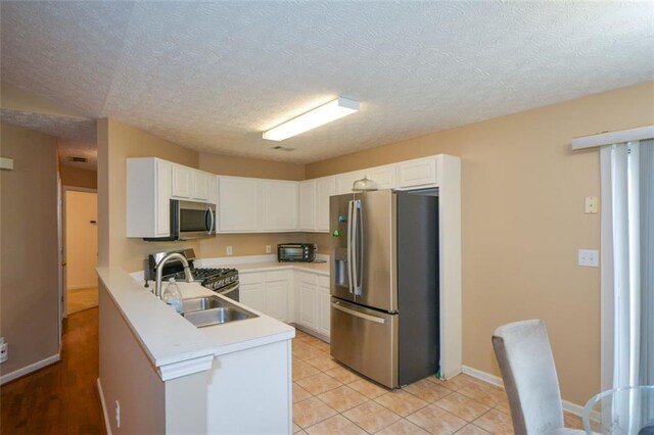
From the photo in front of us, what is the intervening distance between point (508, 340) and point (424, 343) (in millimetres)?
1723

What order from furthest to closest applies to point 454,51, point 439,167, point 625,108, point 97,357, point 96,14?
point 97,357 > point 439,167 > point 625,108 > point 454,51 > point 96,14

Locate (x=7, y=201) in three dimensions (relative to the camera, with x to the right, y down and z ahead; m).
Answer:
(-2.89, -0.14, 3.16)

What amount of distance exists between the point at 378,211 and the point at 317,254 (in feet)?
7.38

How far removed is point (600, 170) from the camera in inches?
95.6

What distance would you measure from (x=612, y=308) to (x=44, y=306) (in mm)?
4917

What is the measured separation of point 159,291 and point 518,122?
2.98 meters

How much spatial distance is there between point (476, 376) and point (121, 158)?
12.3 ft

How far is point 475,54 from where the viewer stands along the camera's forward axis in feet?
6.25

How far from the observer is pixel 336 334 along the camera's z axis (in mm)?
3529

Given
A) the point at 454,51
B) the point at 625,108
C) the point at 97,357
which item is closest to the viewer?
the point at 454,51

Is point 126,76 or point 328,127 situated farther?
point 328,127

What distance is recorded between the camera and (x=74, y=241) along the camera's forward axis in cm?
732

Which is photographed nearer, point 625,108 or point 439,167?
point 625,108

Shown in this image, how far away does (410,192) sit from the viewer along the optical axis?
11.1 ft

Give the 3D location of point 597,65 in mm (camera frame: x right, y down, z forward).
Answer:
(1582, -888, 2043)

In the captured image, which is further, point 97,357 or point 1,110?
point 97,357

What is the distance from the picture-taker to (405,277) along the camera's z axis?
3047 millimetres

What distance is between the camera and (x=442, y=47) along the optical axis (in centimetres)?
182

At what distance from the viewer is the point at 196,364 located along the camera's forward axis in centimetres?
115

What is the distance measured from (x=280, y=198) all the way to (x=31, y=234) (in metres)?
2.71

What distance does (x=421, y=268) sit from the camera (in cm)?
317

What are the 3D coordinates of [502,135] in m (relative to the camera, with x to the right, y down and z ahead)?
(1.51, -0.71, 3.01)
